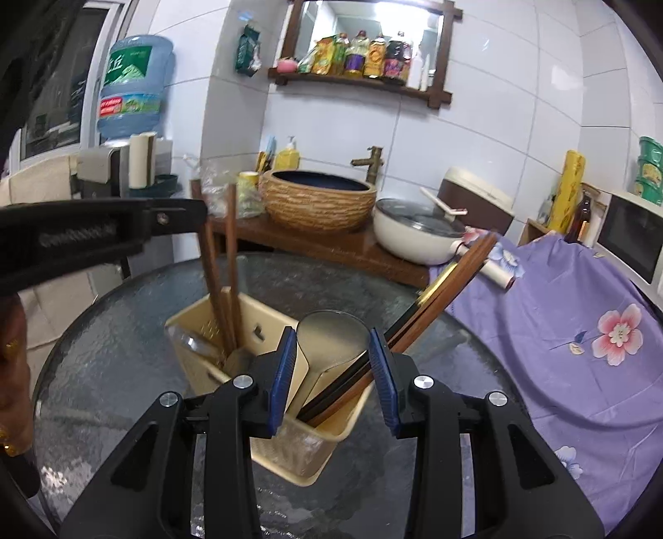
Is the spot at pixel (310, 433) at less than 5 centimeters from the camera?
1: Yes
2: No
2
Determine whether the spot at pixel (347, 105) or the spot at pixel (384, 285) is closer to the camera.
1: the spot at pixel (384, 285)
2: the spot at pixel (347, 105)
1
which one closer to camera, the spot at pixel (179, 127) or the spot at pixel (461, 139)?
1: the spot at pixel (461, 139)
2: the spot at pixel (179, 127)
2
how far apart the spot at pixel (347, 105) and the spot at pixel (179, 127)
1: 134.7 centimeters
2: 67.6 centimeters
2
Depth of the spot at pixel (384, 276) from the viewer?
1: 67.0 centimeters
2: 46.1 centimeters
1
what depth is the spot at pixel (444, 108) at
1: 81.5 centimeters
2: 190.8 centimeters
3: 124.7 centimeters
1
